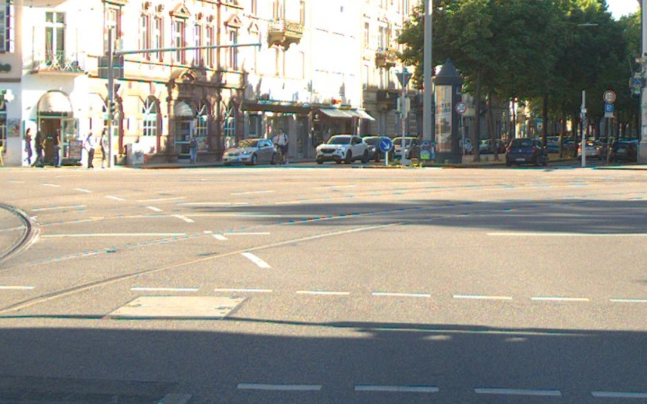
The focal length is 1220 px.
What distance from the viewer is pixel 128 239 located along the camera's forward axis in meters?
15.9

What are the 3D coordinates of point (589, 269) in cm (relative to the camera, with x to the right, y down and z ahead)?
(281, 69, 1275)

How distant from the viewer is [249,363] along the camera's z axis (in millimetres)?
7780

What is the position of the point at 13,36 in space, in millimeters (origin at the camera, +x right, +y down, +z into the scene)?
(-14349, -7341, 57843)

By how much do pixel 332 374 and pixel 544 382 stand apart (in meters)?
1.29

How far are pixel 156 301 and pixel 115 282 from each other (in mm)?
1402

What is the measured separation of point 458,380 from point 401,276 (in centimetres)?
453

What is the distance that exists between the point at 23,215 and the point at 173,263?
8120 mm

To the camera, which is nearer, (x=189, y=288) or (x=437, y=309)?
(x=437, y=309)

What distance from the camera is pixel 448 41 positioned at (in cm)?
6767

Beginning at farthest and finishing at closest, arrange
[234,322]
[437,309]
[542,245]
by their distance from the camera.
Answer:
[542,245], [437,309], [234,322]

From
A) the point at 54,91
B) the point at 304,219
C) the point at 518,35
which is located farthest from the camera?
the point at 518,35

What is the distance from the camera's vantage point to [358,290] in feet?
36.0

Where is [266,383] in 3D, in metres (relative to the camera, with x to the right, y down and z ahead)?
(-0.33, 1.01, 7.32)

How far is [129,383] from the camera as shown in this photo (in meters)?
7.13

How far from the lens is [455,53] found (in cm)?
7034

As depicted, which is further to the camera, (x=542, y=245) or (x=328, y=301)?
(x=542, y=245)

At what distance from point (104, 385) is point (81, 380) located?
0.47ft

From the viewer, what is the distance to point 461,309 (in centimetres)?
996

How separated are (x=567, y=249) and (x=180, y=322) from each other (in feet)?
22.6

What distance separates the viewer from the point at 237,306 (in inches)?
383

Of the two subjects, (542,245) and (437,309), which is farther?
(542,245)

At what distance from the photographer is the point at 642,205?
22057 mm
